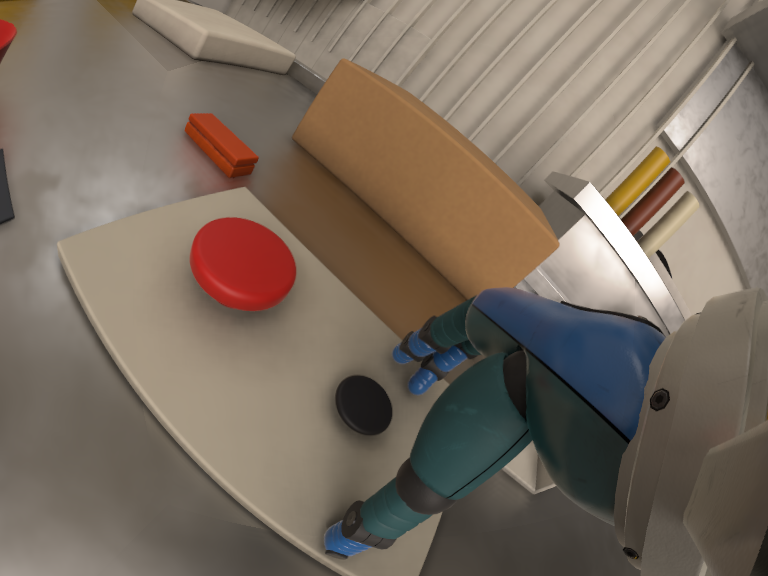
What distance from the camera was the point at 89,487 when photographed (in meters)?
0.070

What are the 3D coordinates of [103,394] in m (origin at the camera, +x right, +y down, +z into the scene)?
(-0.125, 0.048, 0.099)

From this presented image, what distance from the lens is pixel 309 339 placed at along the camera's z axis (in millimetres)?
184

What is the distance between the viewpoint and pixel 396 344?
0.230 meters

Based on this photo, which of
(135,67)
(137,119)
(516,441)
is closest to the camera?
(516,441)

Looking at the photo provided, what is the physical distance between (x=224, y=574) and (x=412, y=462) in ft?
0.323

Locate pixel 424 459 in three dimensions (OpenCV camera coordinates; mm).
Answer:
(12, 50, 84)

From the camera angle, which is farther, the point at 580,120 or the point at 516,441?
the point at 580,120

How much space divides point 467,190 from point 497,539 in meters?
0.327

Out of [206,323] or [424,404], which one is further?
[424,404]

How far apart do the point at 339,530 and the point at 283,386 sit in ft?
0.253

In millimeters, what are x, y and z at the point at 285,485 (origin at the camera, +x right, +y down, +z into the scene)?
(-44, 87, 119)

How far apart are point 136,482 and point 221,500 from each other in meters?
0.039

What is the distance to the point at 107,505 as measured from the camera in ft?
0.233

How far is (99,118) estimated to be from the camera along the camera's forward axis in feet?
0.606

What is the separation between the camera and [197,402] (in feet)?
0.390

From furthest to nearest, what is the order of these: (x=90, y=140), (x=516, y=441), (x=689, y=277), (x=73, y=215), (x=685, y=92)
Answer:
(x=689, y=277)
(x=685, y=92)
(x=90, y=140)
(x=73, y=215)
(x=516, y=441)

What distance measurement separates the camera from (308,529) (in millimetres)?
109

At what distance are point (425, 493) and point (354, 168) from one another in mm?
356

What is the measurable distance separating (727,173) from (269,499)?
1.721 meters

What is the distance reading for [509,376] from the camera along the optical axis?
7.8 cm

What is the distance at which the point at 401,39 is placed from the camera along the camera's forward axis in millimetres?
1067
